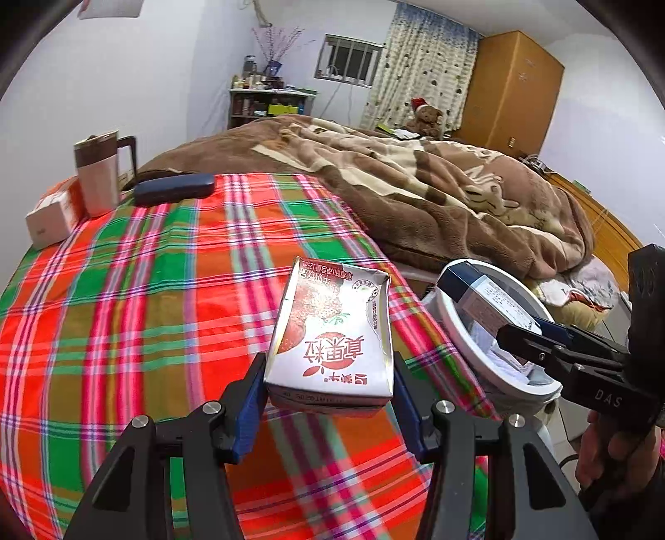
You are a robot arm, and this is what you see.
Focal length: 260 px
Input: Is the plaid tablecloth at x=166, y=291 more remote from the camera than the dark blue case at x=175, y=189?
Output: no
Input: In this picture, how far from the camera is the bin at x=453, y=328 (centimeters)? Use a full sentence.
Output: From the viewpoint of this photo, the bin at x=453, y=328 is 25.3 centimeters away.
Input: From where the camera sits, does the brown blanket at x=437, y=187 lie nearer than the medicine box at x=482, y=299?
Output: no
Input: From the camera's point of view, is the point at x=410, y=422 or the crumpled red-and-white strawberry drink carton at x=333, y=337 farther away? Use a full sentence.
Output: Of the crumpled red-and-white strawberry drink carton at x=333, y=337 and the point at x=410, y=422, the camera is farther from the crumpled red-and-white strawberry drink carton at x=333, y=337.
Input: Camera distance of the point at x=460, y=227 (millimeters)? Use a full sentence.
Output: The point at x=460, y=227 appears at a camera distance of 580 millimeters.
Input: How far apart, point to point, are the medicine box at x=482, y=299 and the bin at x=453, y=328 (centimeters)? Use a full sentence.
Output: The medicine box at x=482, y=299 and the bin at x=453, y=328 sit about 10.3 centimeters from each other.
